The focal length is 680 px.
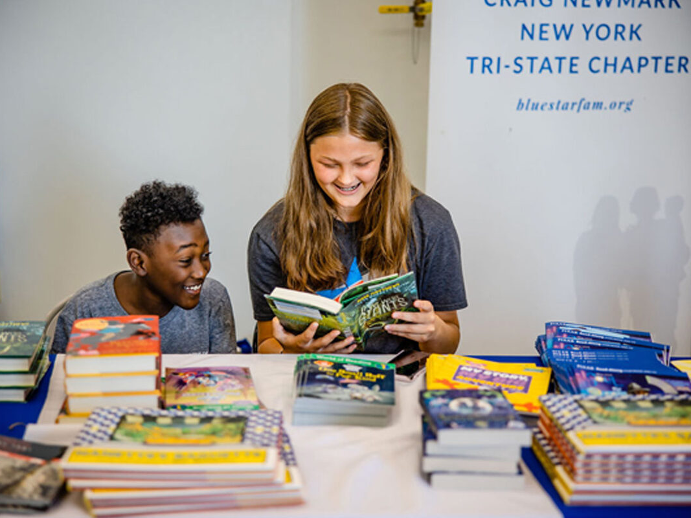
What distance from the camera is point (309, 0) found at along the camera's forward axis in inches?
135

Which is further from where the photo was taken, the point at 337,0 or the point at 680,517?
the point at 337,0

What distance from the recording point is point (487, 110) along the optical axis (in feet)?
9.29

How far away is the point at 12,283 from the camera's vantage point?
141 inches

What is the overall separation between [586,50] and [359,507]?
7.55 feet

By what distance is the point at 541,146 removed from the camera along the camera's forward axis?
286cm

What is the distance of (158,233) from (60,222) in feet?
6.06

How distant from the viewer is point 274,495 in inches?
42.2

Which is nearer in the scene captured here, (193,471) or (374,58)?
(193,471)

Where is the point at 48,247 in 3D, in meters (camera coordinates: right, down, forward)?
(-1.55, -0.06, 3.54)

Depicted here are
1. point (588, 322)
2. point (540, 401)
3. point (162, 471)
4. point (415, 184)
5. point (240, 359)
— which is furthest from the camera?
point (415, 184)

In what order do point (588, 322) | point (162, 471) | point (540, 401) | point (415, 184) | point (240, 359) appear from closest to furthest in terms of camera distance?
point (162, 471) → point (540, 401) → point (240, 359) → point (588, 322) → point (415, 184)

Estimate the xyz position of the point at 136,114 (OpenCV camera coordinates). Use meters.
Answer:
(-1.04, -0.72, 3.41)

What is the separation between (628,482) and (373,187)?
1080 millimetres

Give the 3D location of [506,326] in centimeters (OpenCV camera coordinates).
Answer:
(70, 29, 299)

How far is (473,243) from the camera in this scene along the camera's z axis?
294cm

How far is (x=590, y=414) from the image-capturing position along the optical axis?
1193 millimetres

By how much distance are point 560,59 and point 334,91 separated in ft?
4.39

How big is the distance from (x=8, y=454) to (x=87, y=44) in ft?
8.80

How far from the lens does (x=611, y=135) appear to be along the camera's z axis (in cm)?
284

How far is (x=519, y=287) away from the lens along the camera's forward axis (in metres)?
2.96

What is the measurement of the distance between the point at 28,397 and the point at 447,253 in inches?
45.7
